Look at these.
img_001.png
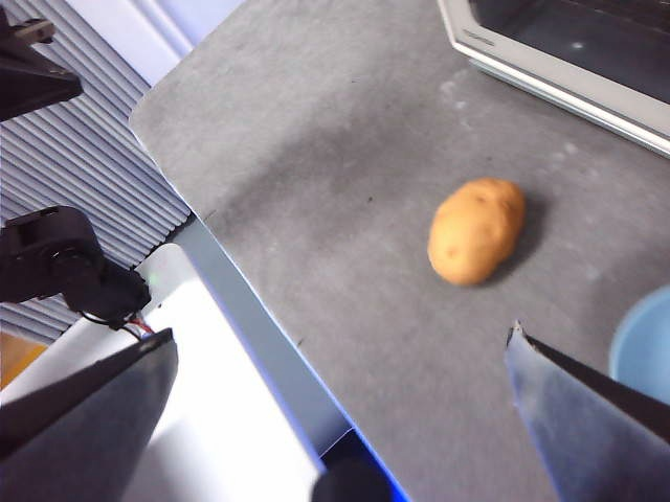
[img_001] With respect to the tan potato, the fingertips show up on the left side of the frame.
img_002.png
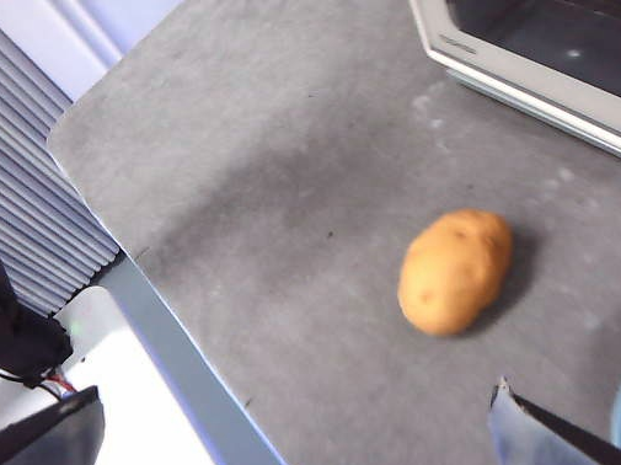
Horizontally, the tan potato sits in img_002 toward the right.
